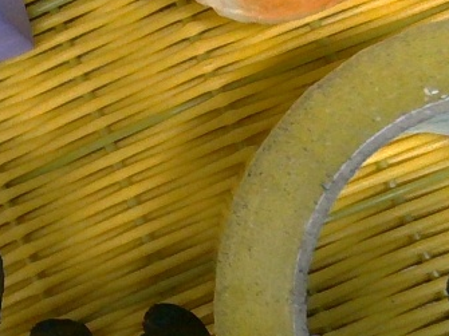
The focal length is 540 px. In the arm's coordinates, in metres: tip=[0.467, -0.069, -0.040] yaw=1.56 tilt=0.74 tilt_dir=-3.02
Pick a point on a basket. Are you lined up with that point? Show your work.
Basket: at (91, 155)
Spot straight below the gripper: (223, 267)
Offset right in the picture ≈ -0.038 m
Offset up in the picture ≈ 0.033 m
Picture right, in the arm's axes = (cos(yaw), sin(yaw)) = (cos(1.56), sin(1.56)) = (0.011, 1.000)
Picture up, in the arm's axes = (-sin(yaw), cos(yaw)) = (-1.000, 0.011)
Move = offset right × picture right + offset up × picture up = -0.038 × (0.011, 1.000) + 0.033 × (-1.000, 0.011) = (-0.033, -0.038) m
New position = tip + move = (0.467, -0.069) + (-0.033, -0.038) = (0.434, -0.107) m
Distance to move = √((-0.033)² + (-0.038)²) = 0.050 m
Lined up (within 0.02 m)? 0.050 ≥ 0.02, so no
